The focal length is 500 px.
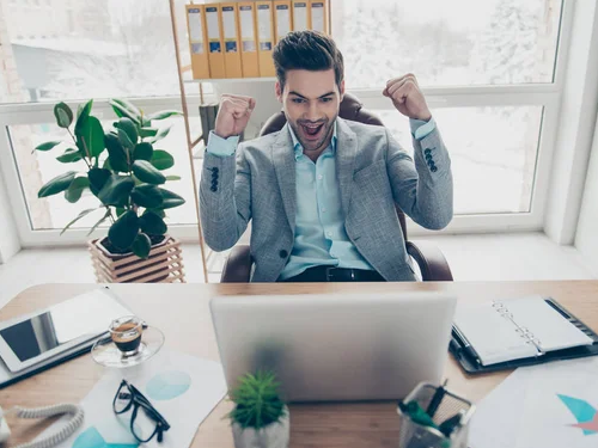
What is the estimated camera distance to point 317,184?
63.9 inches

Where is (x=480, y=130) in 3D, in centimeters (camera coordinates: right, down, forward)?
(117, -60, 321)

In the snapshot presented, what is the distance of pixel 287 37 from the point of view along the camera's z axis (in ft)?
4.99

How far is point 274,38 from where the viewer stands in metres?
2.42

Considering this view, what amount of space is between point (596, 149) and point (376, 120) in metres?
1.80

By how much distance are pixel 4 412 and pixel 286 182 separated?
3.19ft

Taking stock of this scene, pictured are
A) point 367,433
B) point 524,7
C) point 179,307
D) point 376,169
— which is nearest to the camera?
point 367,433

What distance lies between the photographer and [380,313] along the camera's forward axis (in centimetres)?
76

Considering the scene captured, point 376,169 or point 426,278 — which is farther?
point 376,169

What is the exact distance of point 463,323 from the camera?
3.39 feet

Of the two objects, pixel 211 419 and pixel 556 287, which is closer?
pixel 211 419

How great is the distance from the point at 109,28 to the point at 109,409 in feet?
8.91

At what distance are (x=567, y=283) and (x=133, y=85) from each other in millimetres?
2728

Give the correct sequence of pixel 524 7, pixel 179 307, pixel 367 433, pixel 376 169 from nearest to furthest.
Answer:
pixel 367 433, pixel 179 307, pixel 376 169, pixel 524 7

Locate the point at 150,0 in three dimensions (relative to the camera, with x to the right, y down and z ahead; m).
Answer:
(-0.87, -1.31, 2.94)

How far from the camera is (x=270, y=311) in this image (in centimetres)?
76

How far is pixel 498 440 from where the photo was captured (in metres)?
0.76

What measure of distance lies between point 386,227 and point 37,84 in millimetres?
2607

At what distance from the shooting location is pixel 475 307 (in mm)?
1091

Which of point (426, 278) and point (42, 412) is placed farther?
point (426, 278)

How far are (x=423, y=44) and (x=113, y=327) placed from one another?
2585mm

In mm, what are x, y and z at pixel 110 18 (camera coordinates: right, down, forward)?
(-1115, -1218, 2979)

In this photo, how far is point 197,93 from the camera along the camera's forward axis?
3057 mm
